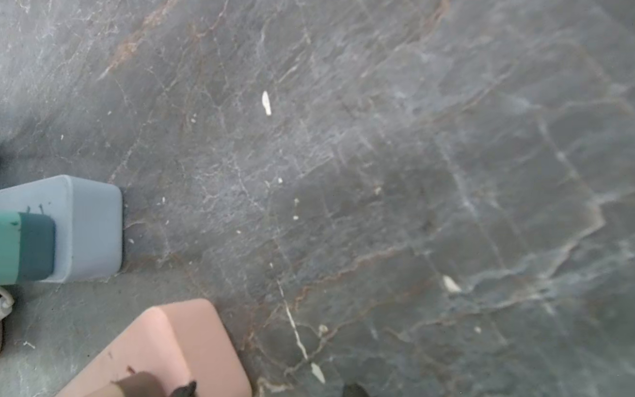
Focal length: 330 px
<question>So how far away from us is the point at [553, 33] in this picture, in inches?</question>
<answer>3.6 in</answer>
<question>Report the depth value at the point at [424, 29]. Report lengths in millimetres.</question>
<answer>103 mm</answer>
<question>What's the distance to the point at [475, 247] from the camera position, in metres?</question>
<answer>0.093 m</answer>
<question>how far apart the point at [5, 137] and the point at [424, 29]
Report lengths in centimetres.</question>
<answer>27.6 cm</answer>
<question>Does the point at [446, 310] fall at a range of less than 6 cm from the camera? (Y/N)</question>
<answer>N</answer>
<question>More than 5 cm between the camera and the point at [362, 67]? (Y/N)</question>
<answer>Y</answer>
